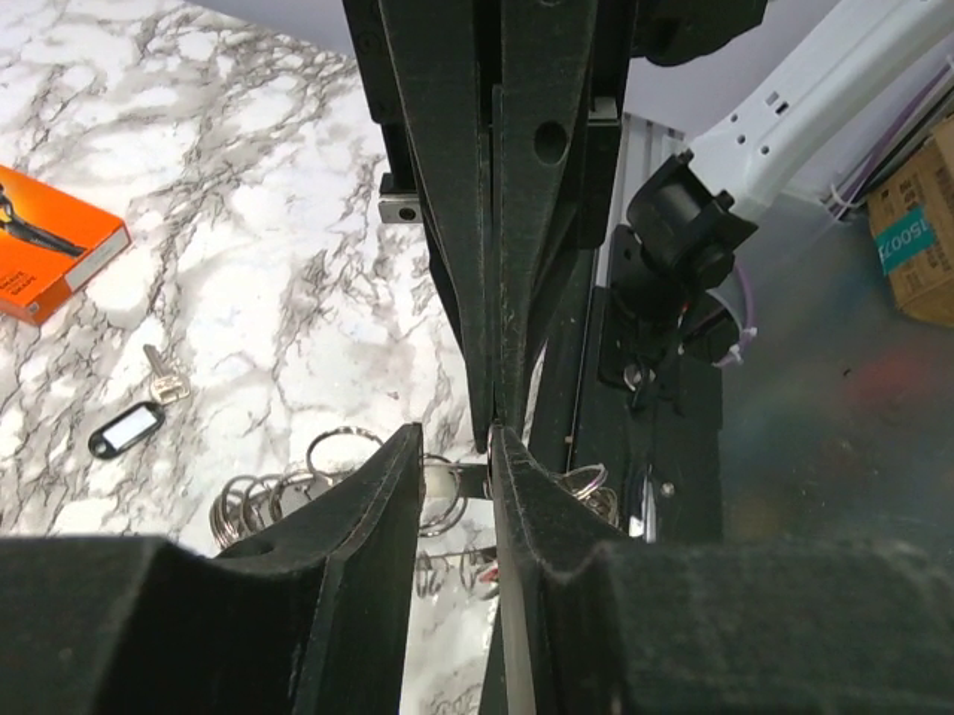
[request] Compared with the spot now at the image centre, does the small silver key @ (170, 388) slip out of the picture earlier or later when the camera turns left?
[reply] Later.
[request] With columns numbered from the right edge, is the column shift that would bring the orange pack to the centre negative or positive?
[reply] Negative.
[request] If this photo were printed across a two-page spread, which page would the orange pack be on, right or left?
[reply] Left.
[request] Which is nearer to bumping into the bottom border of the picture: the small silver key @ (170, 388) or the orange pack?
[reply] The small silver key.
[request] If the image were displayed upside down on a monitor, which of the small silver key @ (170, 388) or the orange pack would a viewer see further up the screen?
[reply] The small silver key.
[request] Which image half, left or right, should the arm drop a lid in so it shares a side with the small silver key @ (170, 388)?
[reply] Left.
